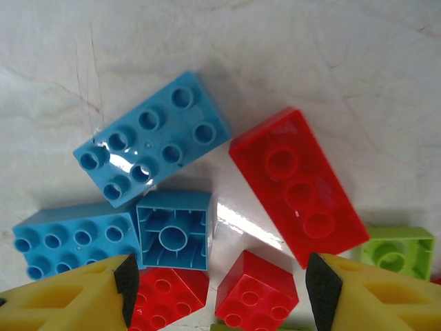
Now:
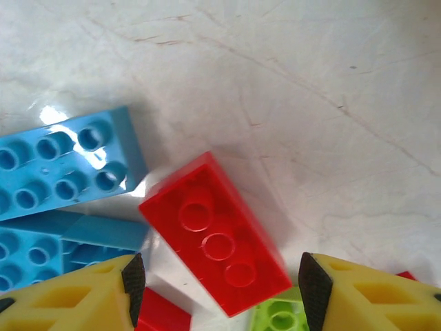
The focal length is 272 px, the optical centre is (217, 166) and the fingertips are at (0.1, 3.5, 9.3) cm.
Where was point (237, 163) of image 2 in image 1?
[320, 109]
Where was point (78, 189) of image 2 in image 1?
[182, 150]
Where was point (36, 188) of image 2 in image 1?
[146, 162]
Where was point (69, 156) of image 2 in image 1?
[167, 123]
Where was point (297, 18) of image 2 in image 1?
out of view
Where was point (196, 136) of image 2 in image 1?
[277, 90]
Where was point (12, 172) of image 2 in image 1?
[123, 153]
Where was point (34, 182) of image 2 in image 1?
[143, 158]
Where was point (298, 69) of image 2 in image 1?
[371, 1]
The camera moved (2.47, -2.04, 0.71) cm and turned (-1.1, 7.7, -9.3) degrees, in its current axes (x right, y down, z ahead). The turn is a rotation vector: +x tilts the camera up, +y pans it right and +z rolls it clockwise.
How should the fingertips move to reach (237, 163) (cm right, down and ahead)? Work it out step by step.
Match in image 1: (320, 109)
Lens distortion: small
With the camera's turn undone = (320, 109) rotated by (1.1, -7.7, 9.3) degrees = (288, 120)
Parallax in x = 288 - 237 = 51 px
Pixels from centre = 288 - 217 = 71 px
Depth = (focal length * move right - pixels from centre * move ahead) / parallax = (272 * 2.47 - 71 * 0.71) / 51 = (671.84 - 50.41) / 51 = 621.43 / 51 = 12.2 cm
Right of the camera = (x - centre x) * depth / focal length = (237 - 217) * 12.2 / 272 = 0.9 cm
Down from the camera = (y - centre y) * depth / focal length = (163 - 166) * 12.2 / 272 = -0.1 cm
From the fingertips = (right, down, depth) - fingertips = (0.9, -0.1, 12.2) - (0.1, 3.5, 9.3) = (0.8, -3.6, 2.9) cm
Would closing now pinch that exact spot? no
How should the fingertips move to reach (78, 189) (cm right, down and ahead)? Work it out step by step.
Match in image 1: (182, 150)
Lens distortion: small
With the camera's turn undone = (182, 150) rotated by (1.1, -7.7, 9.3) degrees = (148, 136)
Parallax in x = 148 - 78 = 70 px
Pixels from centre = 148 - 217 = -69 px
Depth = (focal length * move right - pixels from centre * move ahead) / parallax = (272 * 2.47 - (-69) * 0.71) / 70 = (671.84 - (-48.99)) / 70 = 720.83 / 70 = 10.3 cm
Right of the camera = (x - centre x) * depth / focal length = (78 - 217) * 10.3 / 272 = -5.3 cm
Down from the camera = (y - centre y) * depth / focal length = (189 - 166) * 10.3 / 272 = 0.9 cm
From the fingertips = (right, down, depth) - fingertips = (-5.3, 0.9, 10.3) - (0.1, 3.5, 9.3) = (-5.4, -2.6, 1.0) cm
Would closing now pinch that exact spot? no
